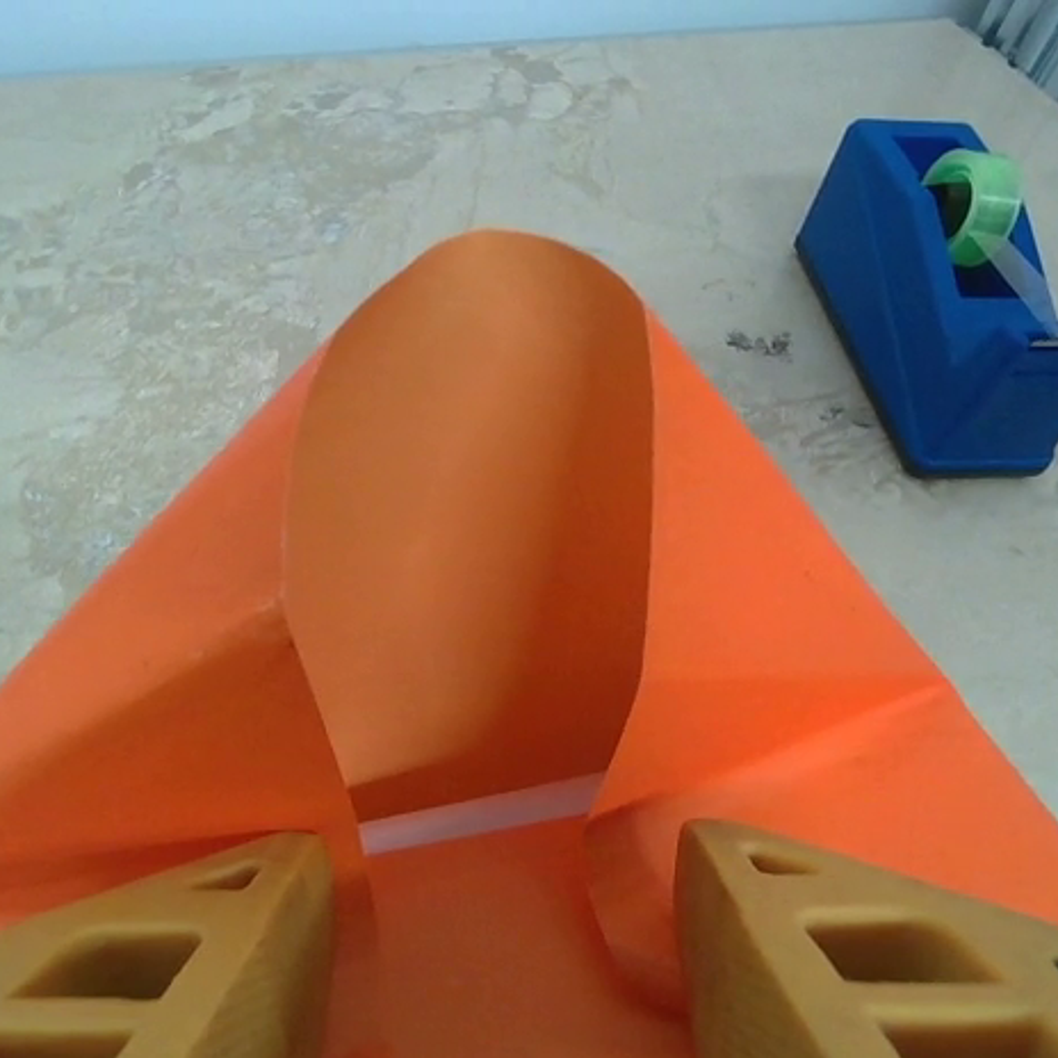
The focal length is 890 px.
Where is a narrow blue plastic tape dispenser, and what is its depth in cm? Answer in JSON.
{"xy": [920, 320], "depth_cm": 34.4}
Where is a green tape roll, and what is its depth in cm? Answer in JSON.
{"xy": [977, 194], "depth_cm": 34.3}
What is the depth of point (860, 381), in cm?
38.1
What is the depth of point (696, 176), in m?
0.463
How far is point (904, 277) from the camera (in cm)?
35.2
